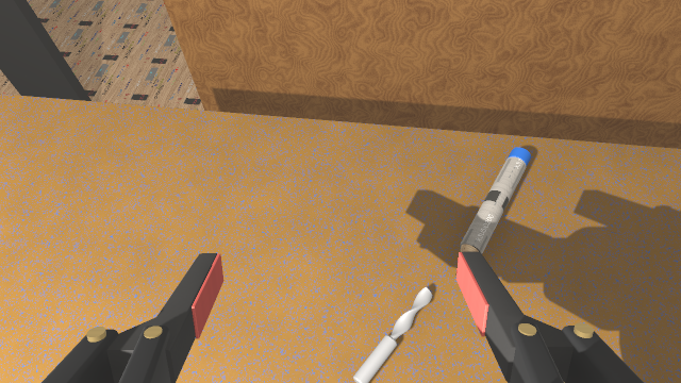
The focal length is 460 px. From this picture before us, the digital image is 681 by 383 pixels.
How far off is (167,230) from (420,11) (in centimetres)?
50.3

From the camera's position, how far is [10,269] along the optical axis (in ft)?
0.99

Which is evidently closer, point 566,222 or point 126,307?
point 126,307

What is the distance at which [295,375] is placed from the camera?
258 mm

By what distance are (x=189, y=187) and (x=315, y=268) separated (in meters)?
0.12

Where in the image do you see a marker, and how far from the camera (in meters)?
(496, 201), 0.303 meters

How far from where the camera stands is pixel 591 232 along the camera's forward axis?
0.30 metres

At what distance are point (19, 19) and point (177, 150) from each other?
1.25 meters

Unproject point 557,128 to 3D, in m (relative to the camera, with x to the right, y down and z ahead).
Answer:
(0.382, -0.112, 0.807)

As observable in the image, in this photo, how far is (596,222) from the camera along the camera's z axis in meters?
0.31

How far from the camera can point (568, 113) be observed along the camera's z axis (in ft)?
2.54

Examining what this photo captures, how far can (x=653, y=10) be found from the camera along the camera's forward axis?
0.61 m

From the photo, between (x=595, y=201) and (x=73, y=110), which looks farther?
(x=73, y=110)

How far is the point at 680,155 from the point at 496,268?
0.18 metres

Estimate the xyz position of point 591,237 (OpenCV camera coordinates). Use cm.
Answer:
(16.6, 3.1, 30.3)

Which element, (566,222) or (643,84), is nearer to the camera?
(566,222)

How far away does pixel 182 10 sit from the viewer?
27.94 inches

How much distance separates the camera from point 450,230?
1.013 feet
